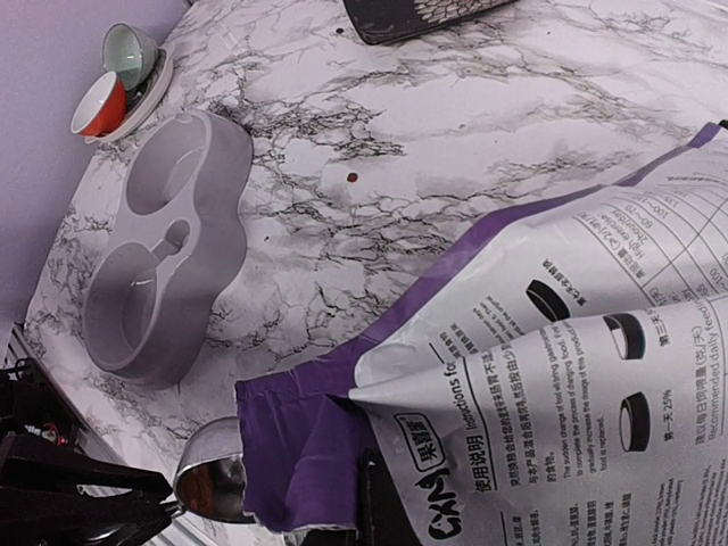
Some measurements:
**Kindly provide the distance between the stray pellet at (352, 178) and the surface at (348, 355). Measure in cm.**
It's about 21.6 cm.

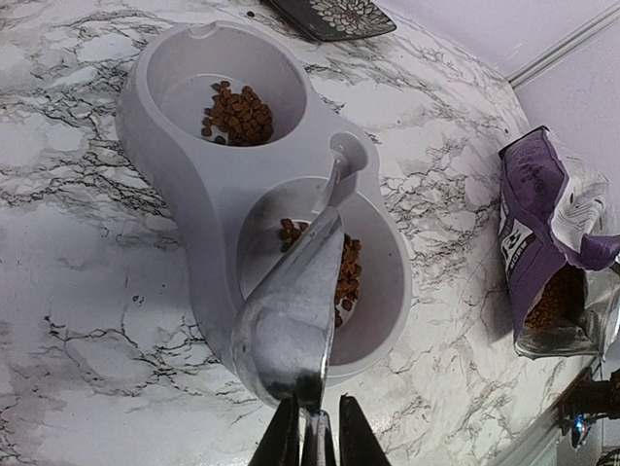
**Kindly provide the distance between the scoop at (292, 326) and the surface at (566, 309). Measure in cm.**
It's about 41.1 cm.

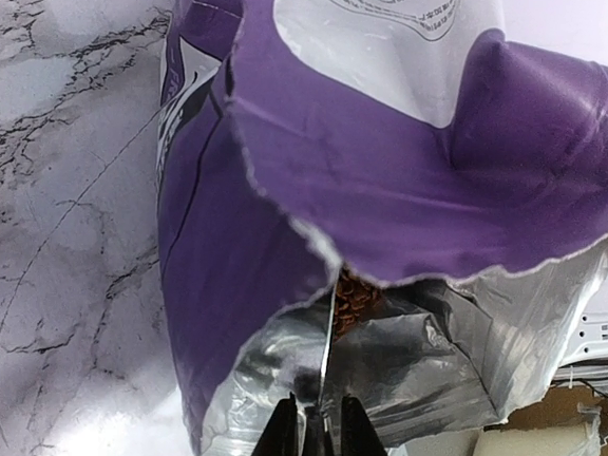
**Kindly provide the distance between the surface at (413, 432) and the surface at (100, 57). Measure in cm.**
It's about 21.5 cm.

